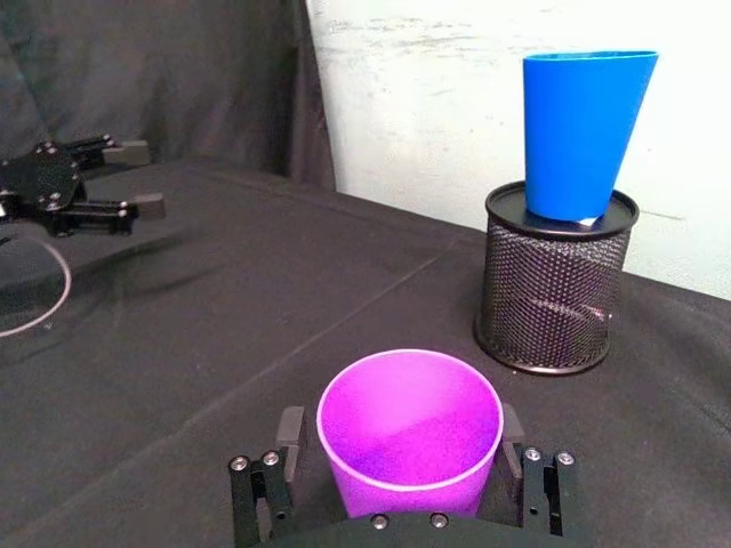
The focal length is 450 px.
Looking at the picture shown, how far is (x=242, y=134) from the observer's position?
0.862m

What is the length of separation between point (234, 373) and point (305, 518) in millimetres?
118

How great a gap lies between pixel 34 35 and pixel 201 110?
247mm

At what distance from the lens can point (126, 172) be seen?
74.8cm

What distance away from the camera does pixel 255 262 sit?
439 millimetres

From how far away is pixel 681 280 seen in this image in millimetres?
596

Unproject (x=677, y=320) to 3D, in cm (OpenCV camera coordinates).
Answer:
(21.9, 3.2, 31.1)

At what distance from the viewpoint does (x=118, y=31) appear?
68.2cm

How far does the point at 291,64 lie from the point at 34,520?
863mm

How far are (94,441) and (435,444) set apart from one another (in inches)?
8.00

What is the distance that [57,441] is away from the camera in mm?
256

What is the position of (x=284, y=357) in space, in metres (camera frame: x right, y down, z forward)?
(-0.055, 0.057, 0.309)

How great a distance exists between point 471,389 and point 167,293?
1.050 feet

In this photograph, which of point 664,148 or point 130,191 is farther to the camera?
point 130,191

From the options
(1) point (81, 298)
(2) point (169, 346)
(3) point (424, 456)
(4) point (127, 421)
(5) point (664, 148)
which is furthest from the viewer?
(5) point (664, 148)

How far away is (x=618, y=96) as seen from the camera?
207mm

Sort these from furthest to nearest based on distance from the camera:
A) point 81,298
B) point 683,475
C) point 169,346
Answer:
point 81,298
point 169,346
point 683,475

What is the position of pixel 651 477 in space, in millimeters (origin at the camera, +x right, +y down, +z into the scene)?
(136, 97, 212)

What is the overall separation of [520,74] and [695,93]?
8.58 inches

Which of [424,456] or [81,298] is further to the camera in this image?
[81,298]

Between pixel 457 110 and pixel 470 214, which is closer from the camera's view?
pixel 457 110

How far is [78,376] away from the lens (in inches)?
12.04

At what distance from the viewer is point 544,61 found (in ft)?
0.698
